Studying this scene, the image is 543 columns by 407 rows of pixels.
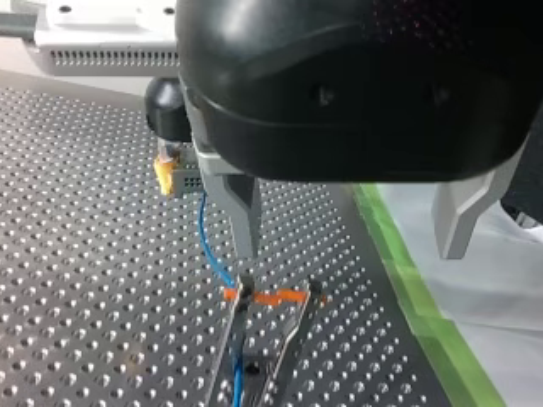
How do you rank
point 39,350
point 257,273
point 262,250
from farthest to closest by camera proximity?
1. point 262,250
2. point 257,273
3. point 39,350

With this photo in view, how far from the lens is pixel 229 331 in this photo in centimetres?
19.2

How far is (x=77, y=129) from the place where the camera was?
644 mm

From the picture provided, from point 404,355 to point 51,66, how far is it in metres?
0.333

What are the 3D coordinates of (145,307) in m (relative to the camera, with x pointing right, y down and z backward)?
(-0.097, 0.080, -0.404)

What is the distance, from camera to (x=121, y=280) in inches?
16.80

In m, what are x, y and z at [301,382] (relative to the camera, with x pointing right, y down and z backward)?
(0.022, 0.130, -0.371)

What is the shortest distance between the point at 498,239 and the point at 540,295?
0.140 metres

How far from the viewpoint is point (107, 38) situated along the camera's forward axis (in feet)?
0.771

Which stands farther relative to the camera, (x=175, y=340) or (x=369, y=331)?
(x=369, y=331)

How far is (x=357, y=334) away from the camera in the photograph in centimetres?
43.1

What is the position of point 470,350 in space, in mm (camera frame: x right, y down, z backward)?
(178, 132, -447)

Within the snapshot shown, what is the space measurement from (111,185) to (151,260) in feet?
0.428

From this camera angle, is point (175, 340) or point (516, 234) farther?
point (516, 234)

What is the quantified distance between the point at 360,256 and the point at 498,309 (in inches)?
6.04

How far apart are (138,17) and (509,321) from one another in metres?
0.450

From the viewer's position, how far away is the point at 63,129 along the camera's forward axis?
636 millimetres

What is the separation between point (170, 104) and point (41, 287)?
0.181 m

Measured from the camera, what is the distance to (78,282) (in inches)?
16.22

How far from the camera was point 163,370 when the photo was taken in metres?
0.354

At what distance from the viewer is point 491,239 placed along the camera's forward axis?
693 millimetres

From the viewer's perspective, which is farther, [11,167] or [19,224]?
[11,167]

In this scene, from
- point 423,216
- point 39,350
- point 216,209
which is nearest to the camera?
point 39,350
